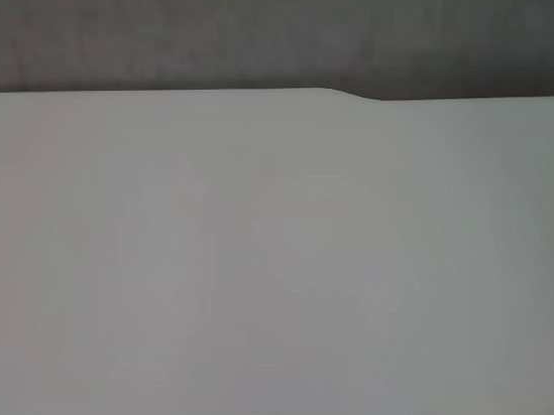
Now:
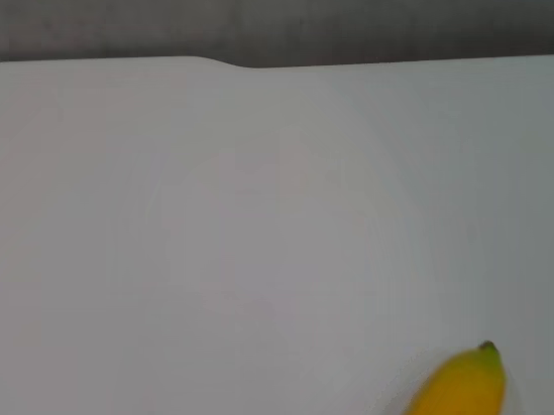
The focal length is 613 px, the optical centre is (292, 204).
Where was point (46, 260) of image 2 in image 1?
[199, 280]
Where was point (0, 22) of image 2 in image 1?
[151, 54]
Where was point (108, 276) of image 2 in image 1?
[256, 299]
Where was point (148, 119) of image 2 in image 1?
[285, 148]
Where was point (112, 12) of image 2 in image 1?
[252, 46]
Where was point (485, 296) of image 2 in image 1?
out of view
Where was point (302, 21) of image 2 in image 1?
[430, 55]
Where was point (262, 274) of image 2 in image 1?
[403, 307]
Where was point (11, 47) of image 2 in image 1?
[158, 77]
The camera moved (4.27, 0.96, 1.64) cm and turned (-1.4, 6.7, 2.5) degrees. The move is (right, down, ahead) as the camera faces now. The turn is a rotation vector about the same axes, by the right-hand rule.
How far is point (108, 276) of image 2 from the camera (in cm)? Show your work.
In image 1: (256, 299)
Lens distortion: small
Corrected for the turn = (256, 299) rotated by (1.4, -6.7, -2.5) degrees = (187, 288)
Parallax in x = 187 - 108 = 79 px
Pixels from centre = 187 - 292 = -105 px
Depth = (focal length * move right - pixels from centre * move ahead) / parallax = (613 * 4.27 - (-105) * 1.64) / 79 = (2617.51 - (-172.2)) / 79 = 2789.71 / 79 = 35.3 cm
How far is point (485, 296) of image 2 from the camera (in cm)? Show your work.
In image 1: out of view, so can't triangulate
Depth by eye: about 35.4 cm
